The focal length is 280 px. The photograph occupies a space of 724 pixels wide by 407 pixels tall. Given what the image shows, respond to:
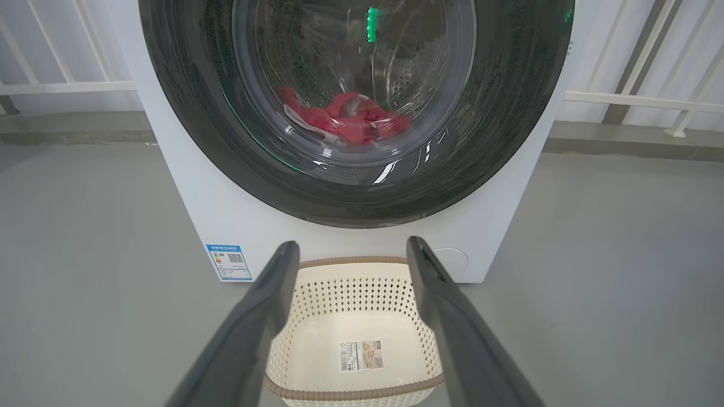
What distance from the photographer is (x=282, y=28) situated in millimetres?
380

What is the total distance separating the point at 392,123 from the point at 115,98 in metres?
1.172

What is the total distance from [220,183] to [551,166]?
1.147 meters

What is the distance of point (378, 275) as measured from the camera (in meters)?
0.511

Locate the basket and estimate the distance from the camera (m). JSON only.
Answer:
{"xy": [356, 334], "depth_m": 0.514}

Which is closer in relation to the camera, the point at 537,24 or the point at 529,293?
the point at 537,24

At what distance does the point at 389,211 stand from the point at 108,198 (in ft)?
2.913

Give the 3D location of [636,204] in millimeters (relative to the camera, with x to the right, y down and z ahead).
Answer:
(883, 5, 856)

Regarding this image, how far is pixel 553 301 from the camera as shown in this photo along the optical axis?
577 mm

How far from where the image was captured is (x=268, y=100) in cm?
39.9

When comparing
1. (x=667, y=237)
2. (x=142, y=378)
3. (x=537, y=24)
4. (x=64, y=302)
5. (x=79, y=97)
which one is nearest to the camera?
(x=537, y=24)

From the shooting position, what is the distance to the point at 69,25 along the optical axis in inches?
31.24

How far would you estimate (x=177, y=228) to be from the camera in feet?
2.366

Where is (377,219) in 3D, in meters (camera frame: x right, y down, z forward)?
(0.025, 0.025, 0.426)

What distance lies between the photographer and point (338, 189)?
40.7 cm

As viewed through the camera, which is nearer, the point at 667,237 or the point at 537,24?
the point at 537,24

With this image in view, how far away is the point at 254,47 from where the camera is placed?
0.360m

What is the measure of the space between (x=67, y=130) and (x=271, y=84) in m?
1.099
